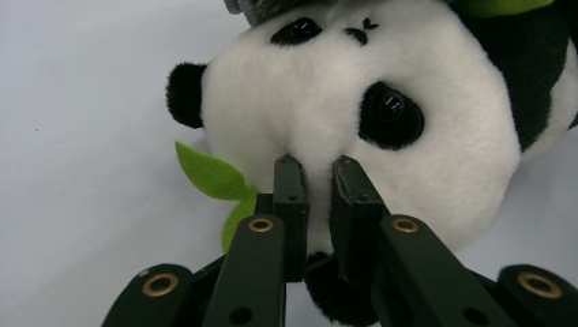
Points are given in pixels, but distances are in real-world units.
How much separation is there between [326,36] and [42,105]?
167 millimetres

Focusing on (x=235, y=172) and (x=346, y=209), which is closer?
(x=346, y=209)

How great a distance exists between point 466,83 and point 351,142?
5.1 cm

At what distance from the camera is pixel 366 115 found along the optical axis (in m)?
0.112

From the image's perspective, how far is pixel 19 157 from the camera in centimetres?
15.1

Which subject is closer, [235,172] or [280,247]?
[280,247]

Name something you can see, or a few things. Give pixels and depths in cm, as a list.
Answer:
- panda plush toy [353, 116]: 11.1 cm
- green leaf [211, 180]: 13.5 cm

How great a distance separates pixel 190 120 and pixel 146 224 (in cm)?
5.7

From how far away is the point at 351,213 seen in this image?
0.246 ft

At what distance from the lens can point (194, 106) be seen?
5.71 inches

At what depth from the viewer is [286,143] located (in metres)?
0.103

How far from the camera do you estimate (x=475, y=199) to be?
11.6 cm

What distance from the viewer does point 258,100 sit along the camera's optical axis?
12.1 centimetres

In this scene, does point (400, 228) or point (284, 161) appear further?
point (284, 161)

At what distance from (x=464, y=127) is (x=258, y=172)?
8.2cm

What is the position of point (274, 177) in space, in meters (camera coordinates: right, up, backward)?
(-0.004, -0.004, -0.087)

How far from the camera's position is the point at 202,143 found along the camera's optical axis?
0.181 meters

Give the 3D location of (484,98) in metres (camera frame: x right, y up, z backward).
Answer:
(0.072, 0.024, -0.108)
